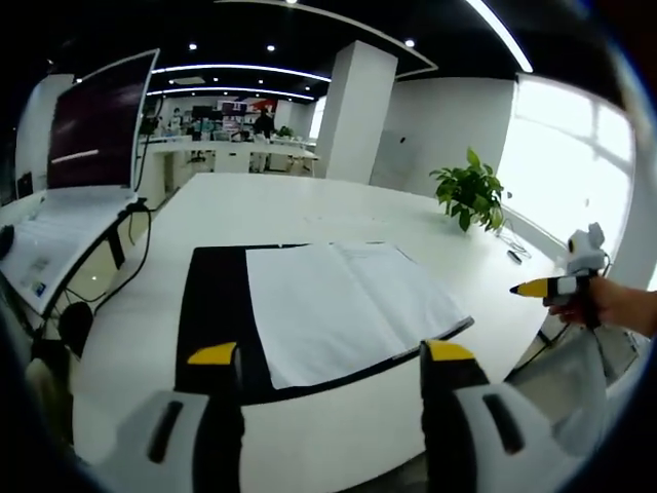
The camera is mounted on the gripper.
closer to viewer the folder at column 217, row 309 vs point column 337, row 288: the folder at column 217, row 309
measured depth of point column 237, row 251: 41 centimetres
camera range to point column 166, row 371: 16 centimetres
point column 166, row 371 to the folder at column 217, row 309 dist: 12 centimetres
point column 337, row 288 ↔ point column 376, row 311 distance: 8 centimetres
